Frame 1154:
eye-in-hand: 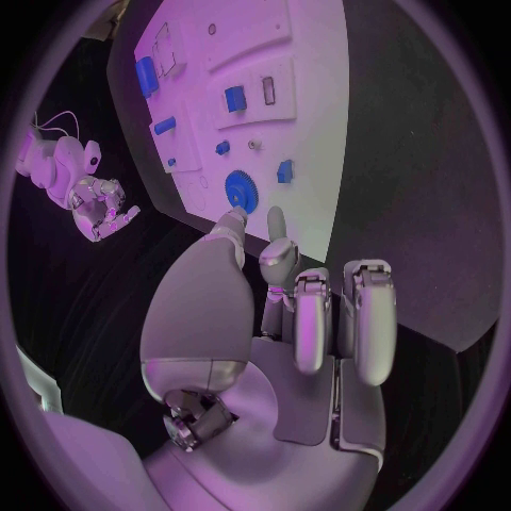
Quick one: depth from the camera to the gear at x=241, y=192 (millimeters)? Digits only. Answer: 204
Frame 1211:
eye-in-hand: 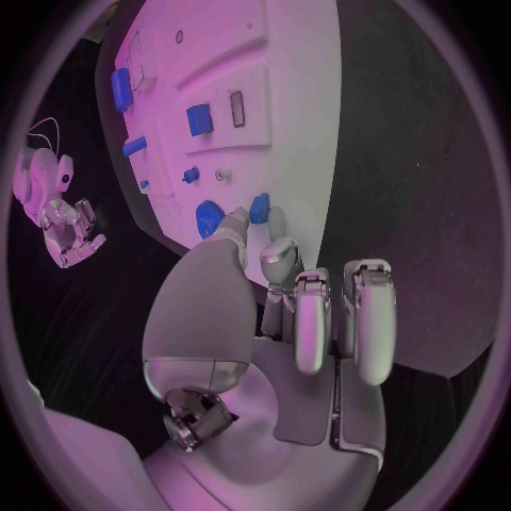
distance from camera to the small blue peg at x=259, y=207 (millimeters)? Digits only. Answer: 129
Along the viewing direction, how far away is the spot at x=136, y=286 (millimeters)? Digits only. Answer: 742
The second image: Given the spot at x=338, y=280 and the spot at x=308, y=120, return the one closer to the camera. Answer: spot at x=308, y=120
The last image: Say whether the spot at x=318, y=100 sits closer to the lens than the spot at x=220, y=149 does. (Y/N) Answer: Y
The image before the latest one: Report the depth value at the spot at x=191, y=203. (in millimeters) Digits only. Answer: 348
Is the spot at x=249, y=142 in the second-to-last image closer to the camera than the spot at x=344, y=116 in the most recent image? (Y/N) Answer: N
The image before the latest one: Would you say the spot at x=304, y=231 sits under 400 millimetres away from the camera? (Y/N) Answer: Y
